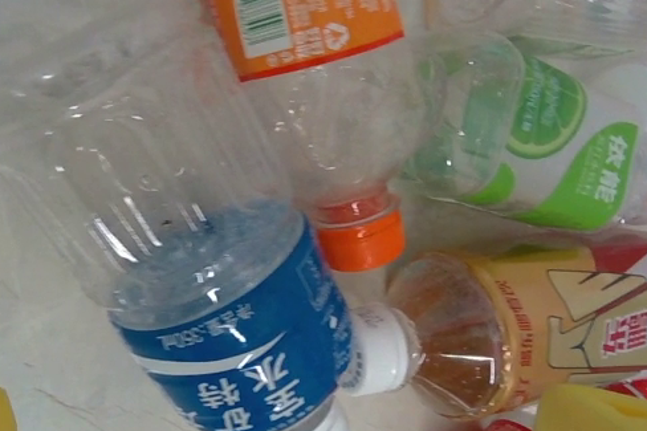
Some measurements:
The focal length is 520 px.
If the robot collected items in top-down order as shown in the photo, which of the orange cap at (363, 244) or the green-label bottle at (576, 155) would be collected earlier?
the green-label bottle
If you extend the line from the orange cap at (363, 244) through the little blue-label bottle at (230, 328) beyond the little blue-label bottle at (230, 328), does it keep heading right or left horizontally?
left
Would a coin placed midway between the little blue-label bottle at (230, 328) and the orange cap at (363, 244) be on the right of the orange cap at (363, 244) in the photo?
no
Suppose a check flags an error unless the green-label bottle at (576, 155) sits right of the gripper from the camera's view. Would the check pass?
yes
